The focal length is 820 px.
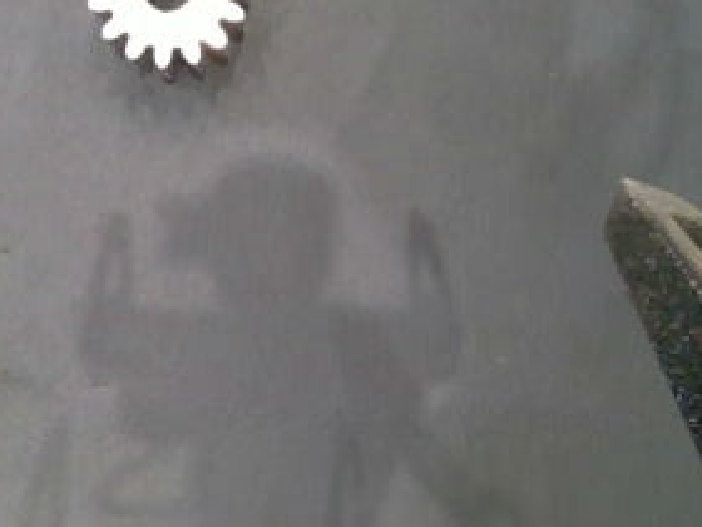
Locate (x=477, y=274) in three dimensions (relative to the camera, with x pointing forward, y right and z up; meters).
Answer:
(0.294, 0.042, -0.004)

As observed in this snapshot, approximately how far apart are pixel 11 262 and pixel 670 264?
0.226 m

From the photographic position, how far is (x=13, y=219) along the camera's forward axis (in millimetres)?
272

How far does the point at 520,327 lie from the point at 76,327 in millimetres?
156

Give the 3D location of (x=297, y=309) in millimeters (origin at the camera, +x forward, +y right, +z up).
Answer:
(287, -20, -16)

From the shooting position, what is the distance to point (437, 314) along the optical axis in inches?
11.56

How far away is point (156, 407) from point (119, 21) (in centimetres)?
13.4

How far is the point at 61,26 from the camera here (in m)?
0.267

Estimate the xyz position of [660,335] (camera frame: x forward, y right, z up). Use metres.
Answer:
(0.119, 0.041, -0.010)

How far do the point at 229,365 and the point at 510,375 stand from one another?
0.099 metres

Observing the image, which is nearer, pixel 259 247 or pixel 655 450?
pixel 259 247

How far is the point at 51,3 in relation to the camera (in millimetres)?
265

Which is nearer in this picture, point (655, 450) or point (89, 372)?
point (89, 372)

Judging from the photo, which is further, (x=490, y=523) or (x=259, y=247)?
(x=490, y=523)

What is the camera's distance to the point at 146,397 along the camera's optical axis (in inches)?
11.20

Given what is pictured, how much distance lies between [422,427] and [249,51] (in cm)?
14.5

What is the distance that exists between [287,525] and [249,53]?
0.551 ft

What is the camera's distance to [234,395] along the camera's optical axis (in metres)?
0.288

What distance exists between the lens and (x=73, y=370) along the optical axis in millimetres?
280

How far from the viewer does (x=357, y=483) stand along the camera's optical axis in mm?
297

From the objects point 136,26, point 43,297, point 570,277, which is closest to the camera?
point 136,26

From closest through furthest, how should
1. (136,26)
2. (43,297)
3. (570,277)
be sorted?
(136,26), (43,297), (570,277)

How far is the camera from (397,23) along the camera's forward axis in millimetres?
281
